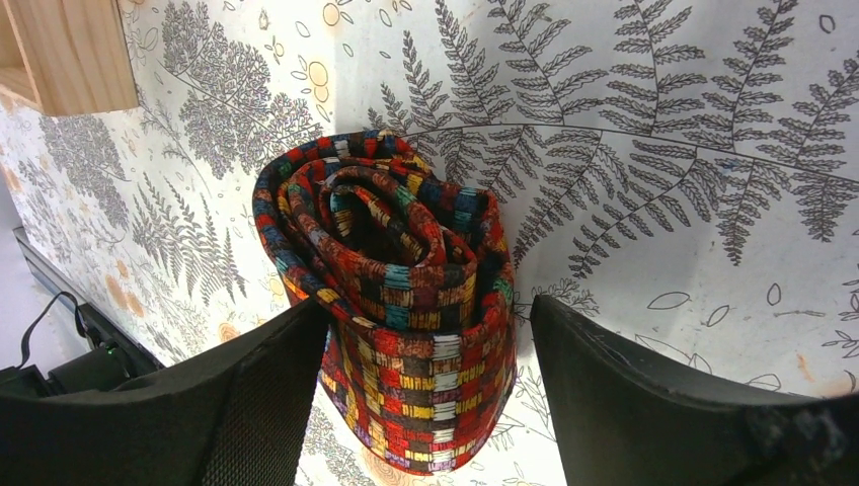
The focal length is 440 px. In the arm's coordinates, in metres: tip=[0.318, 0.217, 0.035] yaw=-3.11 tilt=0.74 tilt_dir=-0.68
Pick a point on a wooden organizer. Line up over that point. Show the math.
Wooden organizer: pixel (67, 75)
Going straight down, the gripper lands at: (431, 301)
Offset right in the image ≈ -0.240 m
Offset up in the image ≈ 0.069 m
Image right, in the arm's axes = (cos(yaw), sin(yaw)) = (cos(-3.11), sin(-3.11)) = (-1.000, -0.032)
Image up, in the arm's axes = (-sin(yaw), cos(yaw)) = (0.032, -1.000)
Move = offset right × image right + offset up × image up = -0.240 × (-1.000, -0.032) + 0.069 × (0.032, -1.000) = (0.242, -0.061) m
New position = tip + move = (0.318, 0.217) + (0.242, -0.061) = (0.560, 0.156) m
Length of the move = √(0.242² + (-0.061)²) = 0.250 m
Lined up before the move (within 0.02 m)? 0.250 ≥ 0.02, so no
